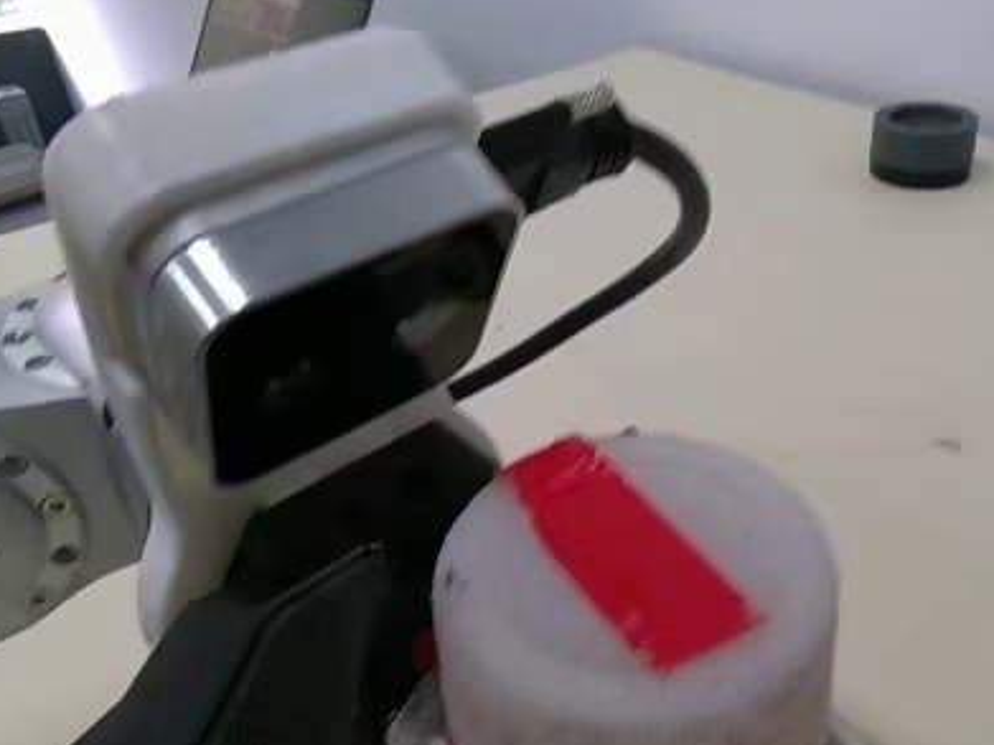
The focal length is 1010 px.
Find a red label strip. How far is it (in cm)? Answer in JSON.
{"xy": [667, 598], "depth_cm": 10.0}
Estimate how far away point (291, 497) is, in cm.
14.9
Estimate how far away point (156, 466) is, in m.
0.132
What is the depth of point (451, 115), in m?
0.120
